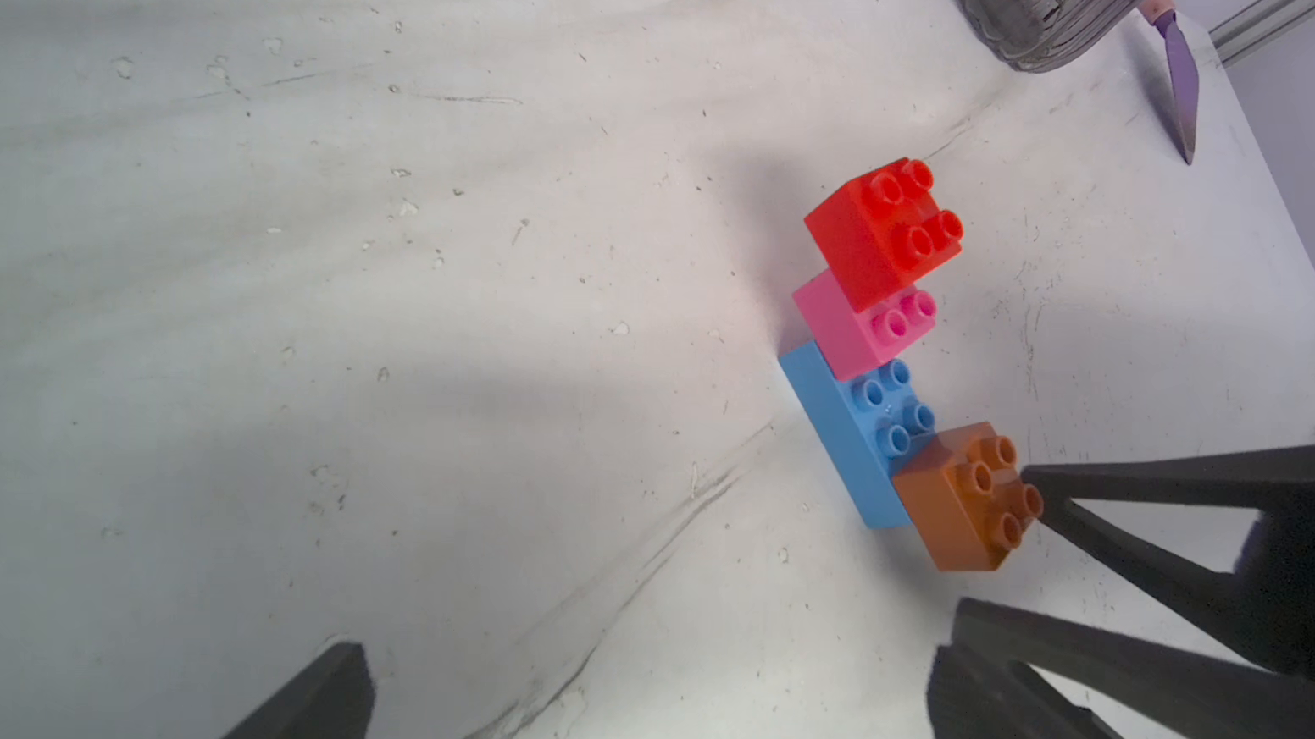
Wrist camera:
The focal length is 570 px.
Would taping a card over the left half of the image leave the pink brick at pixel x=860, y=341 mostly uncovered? yes
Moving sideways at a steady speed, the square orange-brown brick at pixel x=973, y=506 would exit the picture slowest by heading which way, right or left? left
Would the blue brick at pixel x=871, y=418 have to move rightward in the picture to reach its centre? no
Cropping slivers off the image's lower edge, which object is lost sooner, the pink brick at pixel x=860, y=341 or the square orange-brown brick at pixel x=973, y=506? the square orange-brown brick
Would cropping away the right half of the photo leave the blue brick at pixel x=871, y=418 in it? no
